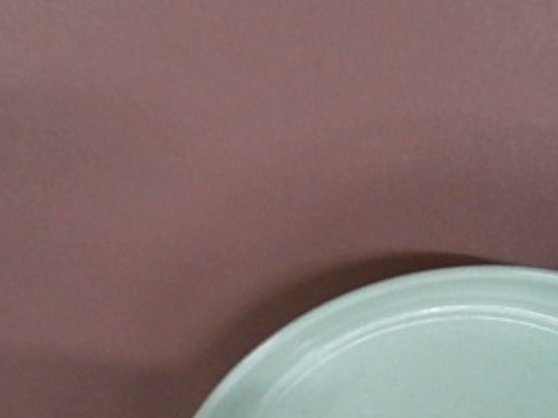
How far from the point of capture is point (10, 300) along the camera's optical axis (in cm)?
24.6

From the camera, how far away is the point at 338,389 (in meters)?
0.24

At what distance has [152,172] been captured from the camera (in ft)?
0.78

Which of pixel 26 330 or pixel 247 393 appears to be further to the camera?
pixel 26 330

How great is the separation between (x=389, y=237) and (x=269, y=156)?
4.4cm

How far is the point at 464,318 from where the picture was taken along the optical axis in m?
0.23

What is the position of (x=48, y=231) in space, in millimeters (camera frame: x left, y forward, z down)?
(72, 242, 8)

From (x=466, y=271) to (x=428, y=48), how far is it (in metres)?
0.07

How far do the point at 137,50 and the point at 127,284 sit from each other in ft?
0.23

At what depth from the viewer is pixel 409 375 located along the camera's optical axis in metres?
0.24

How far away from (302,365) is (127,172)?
80 millimetres

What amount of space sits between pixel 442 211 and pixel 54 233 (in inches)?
4.75

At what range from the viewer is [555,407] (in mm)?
238

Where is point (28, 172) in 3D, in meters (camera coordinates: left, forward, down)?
(0.077, 0.239, -0.011)

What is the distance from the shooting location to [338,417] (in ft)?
0.79

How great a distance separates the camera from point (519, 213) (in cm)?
23.4

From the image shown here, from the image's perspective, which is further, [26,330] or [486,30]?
[26,330]

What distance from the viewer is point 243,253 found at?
240mm

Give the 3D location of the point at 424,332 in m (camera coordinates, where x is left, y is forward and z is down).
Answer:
(-0.045, 0.233, 0.038)
